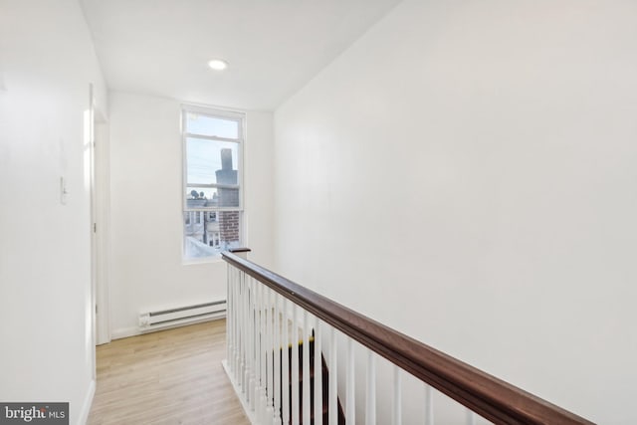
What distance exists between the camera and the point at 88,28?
198 centimetres

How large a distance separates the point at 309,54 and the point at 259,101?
120 centimetres

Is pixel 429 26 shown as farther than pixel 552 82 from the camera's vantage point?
Yes

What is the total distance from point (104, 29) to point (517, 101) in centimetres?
267

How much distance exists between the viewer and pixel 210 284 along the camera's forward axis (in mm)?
3523

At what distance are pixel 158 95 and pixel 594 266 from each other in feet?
12.6

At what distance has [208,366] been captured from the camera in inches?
96.0

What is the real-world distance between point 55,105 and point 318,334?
1.56 meters

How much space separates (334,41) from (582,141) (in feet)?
6.02

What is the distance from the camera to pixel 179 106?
11.0 feet

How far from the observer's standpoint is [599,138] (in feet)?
3.35

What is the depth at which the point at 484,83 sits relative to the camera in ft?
4.53

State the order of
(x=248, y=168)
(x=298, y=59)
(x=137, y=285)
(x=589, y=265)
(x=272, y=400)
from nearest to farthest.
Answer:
(x=589, y=265) < (x=272, y=400) < (x=298, y=59) < (x=137, y=285) < (x=248, y=168)

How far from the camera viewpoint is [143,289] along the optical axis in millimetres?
3158

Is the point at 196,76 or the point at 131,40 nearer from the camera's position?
the point at 131,40

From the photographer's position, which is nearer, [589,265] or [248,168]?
[589,265]

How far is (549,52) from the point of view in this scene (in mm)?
1142

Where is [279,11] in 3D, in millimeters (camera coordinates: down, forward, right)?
(-1333, 1879, -261)

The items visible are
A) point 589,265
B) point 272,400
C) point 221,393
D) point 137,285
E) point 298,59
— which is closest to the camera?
point 589,265

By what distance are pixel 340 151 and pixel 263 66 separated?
1.09 meters

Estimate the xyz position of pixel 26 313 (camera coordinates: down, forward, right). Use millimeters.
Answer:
(357, 1008, -1039)

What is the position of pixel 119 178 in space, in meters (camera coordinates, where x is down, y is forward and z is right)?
(-0.36, 3.04, -2.13)

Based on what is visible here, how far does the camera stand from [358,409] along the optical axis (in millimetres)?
2201
